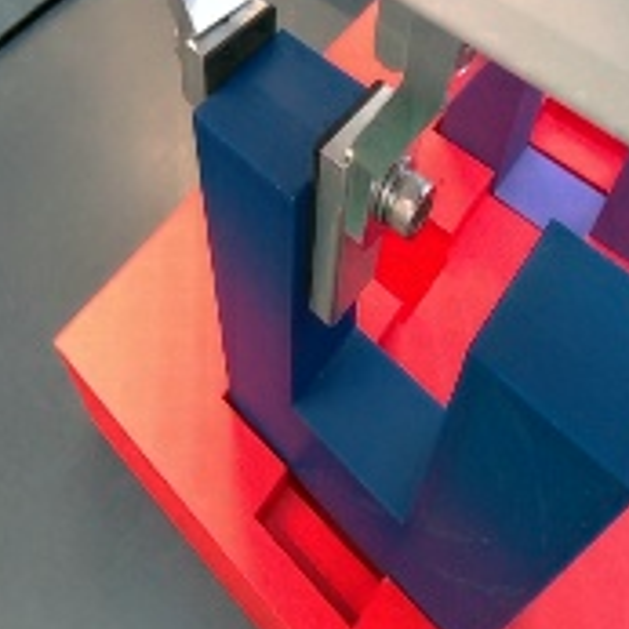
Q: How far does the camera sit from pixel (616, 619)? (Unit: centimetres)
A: around 17.4 cm
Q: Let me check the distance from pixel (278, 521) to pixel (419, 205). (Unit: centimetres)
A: around 11.1 cm
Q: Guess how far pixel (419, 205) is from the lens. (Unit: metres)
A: around 0.116 m
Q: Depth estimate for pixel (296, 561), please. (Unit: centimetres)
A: around 18.9 cm
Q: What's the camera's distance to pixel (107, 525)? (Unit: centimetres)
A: around 23.3 cm
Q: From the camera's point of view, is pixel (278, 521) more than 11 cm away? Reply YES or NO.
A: YES
